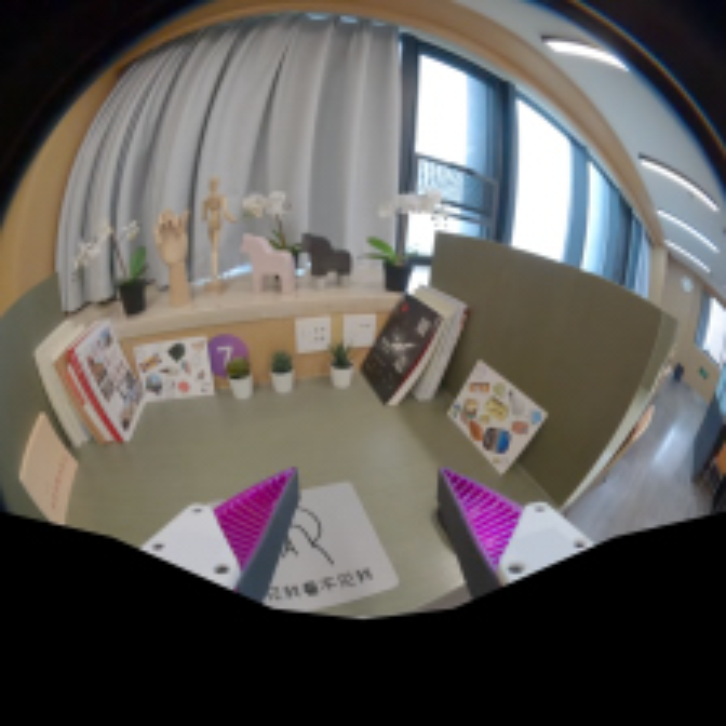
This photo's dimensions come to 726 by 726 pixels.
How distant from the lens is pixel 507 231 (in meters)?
1.350

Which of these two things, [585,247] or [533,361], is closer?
[533,361]

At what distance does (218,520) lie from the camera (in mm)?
88

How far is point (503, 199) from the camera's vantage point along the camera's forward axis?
1288mm

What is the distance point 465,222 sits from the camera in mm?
1323

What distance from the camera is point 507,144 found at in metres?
1.103

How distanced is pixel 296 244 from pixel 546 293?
0.685m

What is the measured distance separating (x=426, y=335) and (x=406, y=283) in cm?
21.0

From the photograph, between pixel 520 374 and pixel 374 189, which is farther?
pixel 374 189

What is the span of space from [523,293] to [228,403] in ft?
2.191

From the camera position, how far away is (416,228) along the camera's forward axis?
3.984 ft

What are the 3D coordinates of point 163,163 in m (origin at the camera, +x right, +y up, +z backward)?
(-0.645, 0.639, -0.542)

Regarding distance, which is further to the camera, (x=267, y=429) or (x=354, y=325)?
(x=354, y=325)

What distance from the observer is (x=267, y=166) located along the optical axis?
76.3 centimetres

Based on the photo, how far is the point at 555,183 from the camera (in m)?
1.300

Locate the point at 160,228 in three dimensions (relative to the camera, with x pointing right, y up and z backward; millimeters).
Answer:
(-473, 311, -472)

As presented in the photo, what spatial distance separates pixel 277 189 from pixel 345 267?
42.5 centimetres

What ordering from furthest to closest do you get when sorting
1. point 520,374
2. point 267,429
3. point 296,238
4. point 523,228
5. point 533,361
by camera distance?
point 523,228, point 296,238, point 267,429, point 520,374, point 533,361

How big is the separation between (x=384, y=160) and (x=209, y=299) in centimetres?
80.0

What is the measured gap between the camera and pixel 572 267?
33.9 centimetres

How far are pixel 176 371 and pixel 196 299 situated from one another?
0.192 meters

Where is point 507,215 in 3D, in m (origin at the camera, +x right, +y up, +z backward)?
(0.823, 0.840, -1.314)

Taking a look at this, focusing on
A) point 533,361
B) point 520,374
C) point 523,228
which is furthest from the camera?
point 523,228
